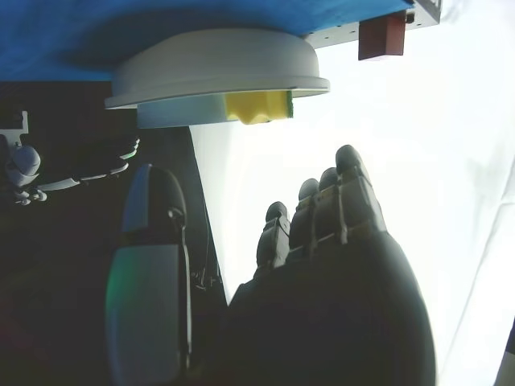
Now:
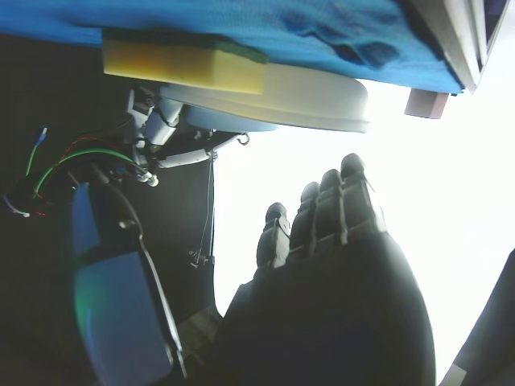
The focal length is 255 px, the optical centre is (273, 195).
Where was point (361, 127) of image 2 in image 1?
[308, 85]
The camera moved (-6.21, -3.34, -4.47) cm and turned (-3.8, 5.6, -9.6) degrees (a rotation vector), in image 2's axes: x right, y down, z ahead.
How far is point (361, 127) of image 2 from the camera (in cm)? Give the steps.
Same point in image 1: (308, 85)
Lens distortion: small
Without the rotation = (308, 85) rotated by (3.8, -5.6, 9.6) degrees = (303, 71)
Disparity in x = 303 − 361 = -58 px
Pixels from centre = 303 − 273 = 30 px
Depth = (focal length × move right − pixels from centre × move ahead) ÷ disparity = (255 × (-6.21) − 30 × (-4.47)) ÷ (-58) = (-1583.55 − (-134.1)) ÷ (-58) = -1449.45 ÷ (-58) = 25.0 cm
